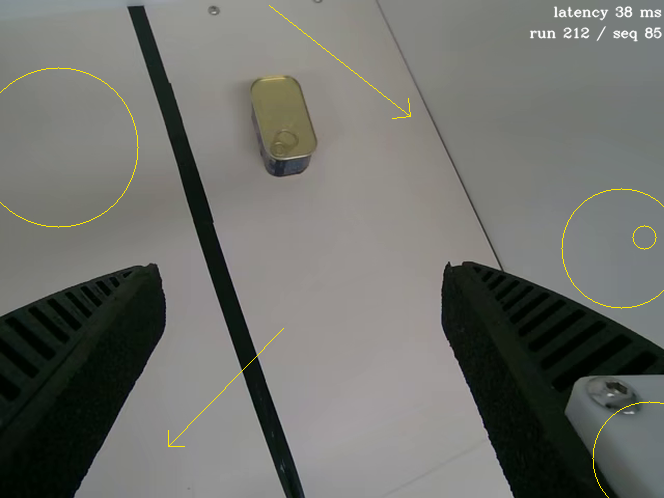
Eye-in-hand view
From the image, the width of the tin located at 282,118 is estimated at 5.9 cm.
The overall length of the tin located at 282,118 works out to 10.8 cm.
